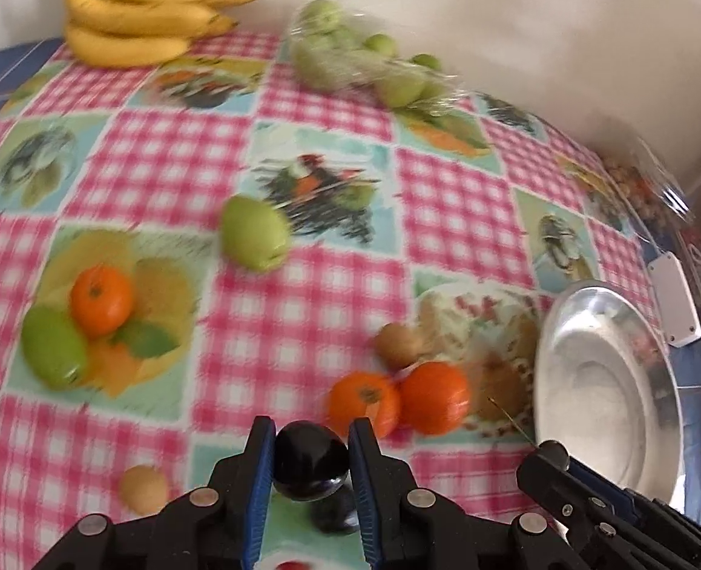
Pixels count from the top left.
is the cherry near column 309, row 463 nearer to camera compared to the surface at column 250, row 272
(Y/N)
Y
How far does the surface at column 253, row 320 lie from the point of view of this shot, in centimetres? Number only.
20.6
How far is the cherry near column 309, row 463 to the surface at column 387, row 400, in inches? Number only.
3.0
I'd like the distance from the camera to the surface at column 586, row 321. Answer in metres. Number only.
0.282
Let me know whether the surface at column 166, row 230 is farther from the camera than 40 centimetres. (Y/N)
N
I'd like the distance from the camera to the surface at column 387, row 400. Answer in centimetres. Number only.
17.3
